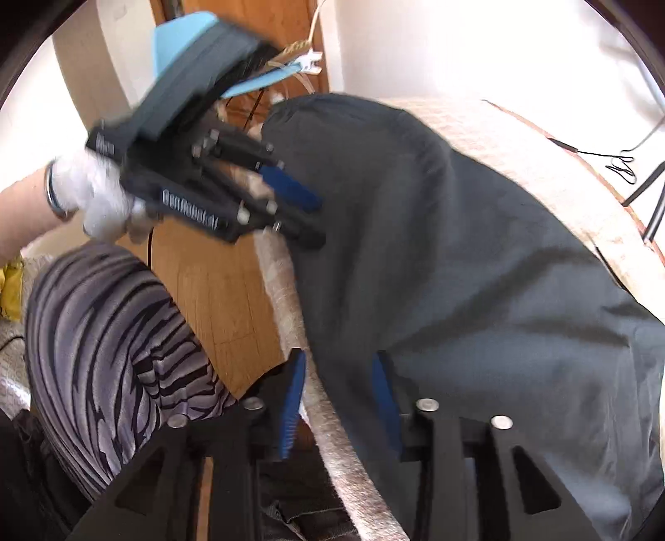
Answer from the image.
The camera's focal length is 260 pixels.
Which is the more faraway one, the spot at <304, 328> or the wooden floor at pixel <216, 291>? The wooden floor at pixel <216, 291>
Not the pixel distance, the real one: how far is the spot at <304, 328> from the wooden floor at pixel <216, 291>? Approximately 62.5 centimeters
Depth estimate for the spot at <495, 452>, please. Approximately 4.8 centimeters
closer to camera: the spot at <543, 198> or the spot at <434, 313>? The spot at <434, 313>
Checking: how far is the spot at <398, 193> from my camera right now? Approximately 20.0 centimeters
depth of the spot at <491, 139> Approximately 27.0 centimeters
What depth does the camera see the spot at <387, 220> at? Approximately 18.2 centimeters
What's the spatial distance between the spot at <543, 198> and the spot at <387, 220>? Approximately 19.3 centimeters
